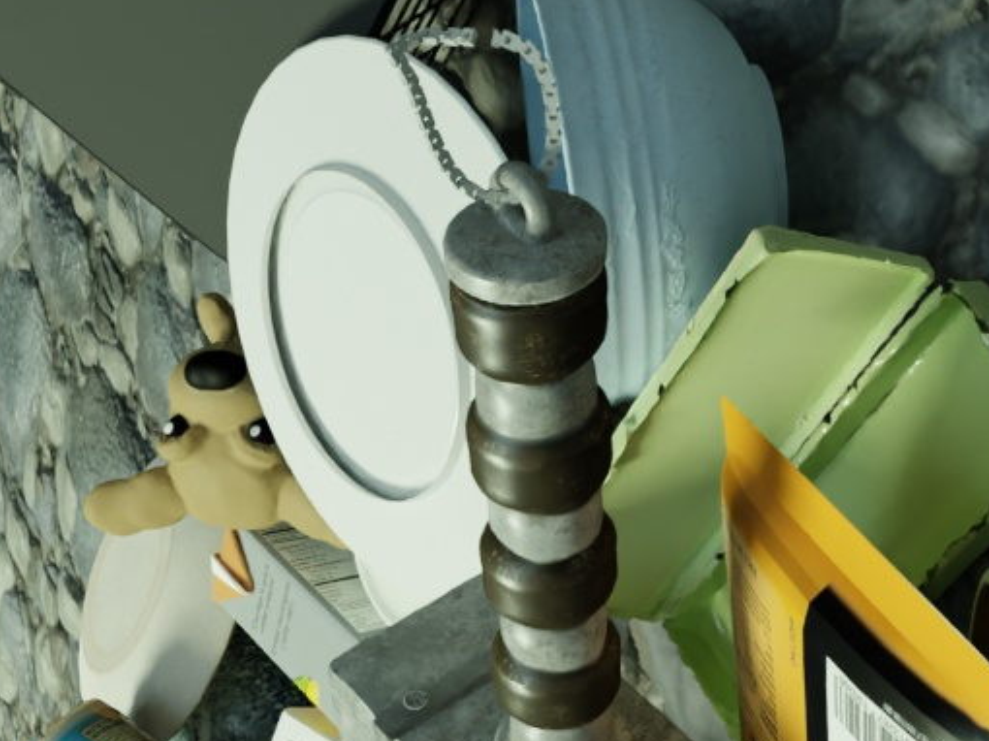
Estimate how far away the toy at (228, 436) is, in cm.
80.6
